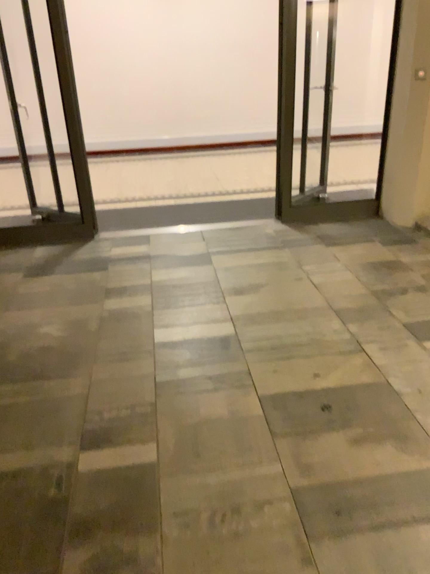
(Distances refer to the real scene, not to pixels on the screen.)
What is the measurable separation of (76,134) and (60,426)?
262 centimetres

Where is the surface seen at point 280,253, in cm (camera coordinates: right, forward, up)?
(51, 369, 21)

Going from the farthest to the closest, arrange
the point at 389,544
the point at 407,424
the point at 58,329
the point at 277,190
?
the point at 277,190, the point at 58,329, the point at 407,424, the point at 389,544

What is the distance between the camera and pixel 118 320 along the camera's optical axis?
2.84 meters

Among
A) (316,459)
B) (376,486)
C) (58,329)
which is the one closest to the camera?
(376,486)

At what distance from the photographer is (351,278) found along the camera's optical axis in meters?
3.24

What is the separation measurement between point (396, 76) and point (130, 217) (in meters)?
2.54

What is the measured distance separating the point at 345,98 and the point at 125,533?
4.37 m

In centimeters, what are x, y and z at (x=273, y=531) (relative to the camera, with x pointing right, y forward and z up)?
(19, 154, -81)

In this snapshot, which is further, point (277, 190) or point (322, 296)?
point (277, 190)

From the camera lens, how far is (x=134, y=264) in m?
3.61

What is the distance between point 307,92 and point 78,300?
3.04 meters

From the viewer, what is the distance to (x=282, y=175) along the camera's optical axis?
438 centimetres

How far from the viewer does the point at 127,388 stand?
2244 millimetres

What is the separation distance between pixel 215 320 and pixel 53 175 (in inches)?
88.9

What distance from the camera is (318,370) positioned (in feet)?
7.63

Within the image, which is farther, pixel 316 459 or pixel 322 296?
pixel 322 296

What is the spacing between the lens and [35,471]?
181 cm

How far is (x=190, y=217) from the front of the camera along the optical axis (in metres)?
4.52

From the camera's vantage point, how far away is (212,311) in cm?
290

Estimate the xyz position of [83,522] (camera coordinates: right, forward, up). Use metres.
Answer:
(-0.44, 1.60, -0.80)

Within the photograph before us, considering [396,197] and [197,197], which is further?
[197,197]

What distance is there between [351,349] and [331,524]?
3.47 feet
